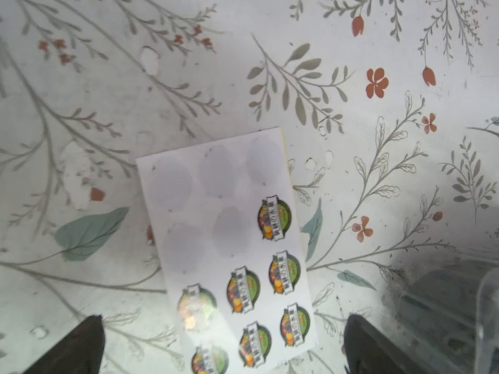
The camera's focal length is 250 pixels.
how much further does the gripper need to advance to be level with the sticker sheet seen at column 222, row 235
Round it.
About 4 centimetres, forward only.
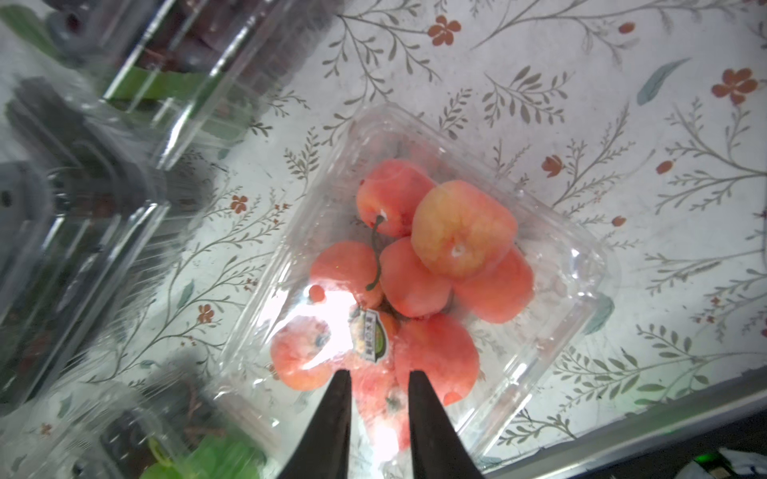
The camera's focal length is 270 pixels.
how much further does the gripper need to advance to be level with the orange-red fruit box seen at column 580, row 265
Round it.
About 8 centimetres, forward only.
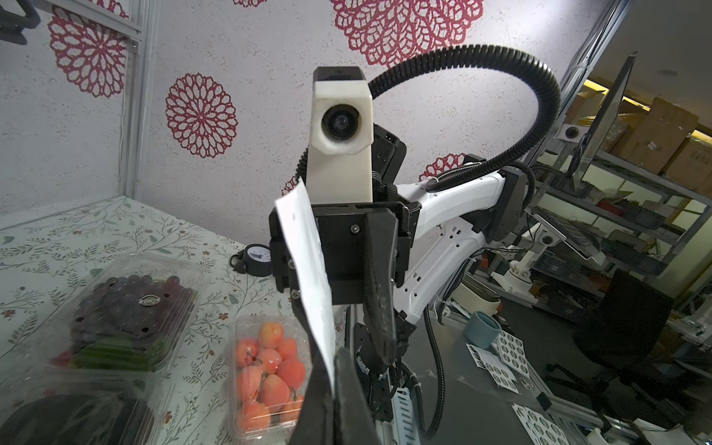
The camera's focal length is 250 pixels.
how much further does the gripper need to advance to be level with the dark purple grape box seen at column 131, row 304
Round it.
About 20 centimetres, forward only.
